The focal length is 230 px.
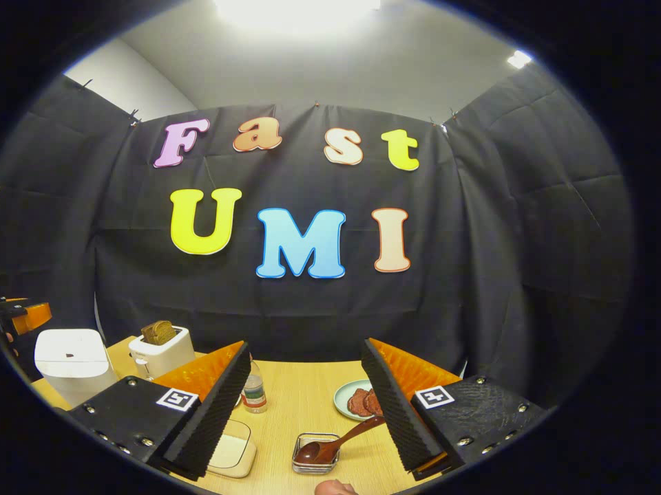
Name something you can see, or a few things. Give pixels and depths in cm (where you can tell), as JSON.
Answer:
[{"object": "small bottle", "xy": [254, 393], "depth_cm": 37.9}, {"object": "small wire chopstick holder", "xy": [315, 469]}, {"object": "cooker", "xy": [73, 361]}]

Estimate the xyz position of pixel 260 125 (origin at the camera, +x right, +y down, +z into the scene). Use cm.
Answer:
(-33.5, -71.6, 92.9)

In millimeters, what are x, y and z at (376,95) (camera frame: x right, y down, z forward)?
(596, -1959, 1919)

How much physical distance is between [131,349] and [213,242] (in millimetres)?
590

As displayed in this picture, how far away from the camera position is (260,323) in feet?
2.753

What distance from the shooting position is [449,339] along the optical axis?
81.0 centimetres

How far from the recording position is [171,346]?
0.442 m

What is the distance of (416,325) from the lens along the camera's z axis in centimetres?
92.0

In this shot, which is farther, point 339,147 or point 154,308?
point 339,147

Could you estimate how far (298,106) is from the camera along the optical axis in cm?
98.6

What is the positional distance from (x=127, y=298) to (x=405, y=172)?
1.556 m

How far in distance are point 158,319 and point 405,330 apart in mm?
1141

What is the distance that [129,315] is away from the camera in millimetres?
671

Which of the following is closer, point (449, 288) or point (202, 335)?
point (202, 335)

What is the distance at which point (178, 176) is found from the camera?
0.814 m

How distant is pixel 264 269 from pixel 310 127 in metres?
0.827

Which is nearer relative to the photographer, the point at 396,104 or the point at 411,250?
the point at 411,250

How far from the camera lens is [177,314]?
0.750 metres
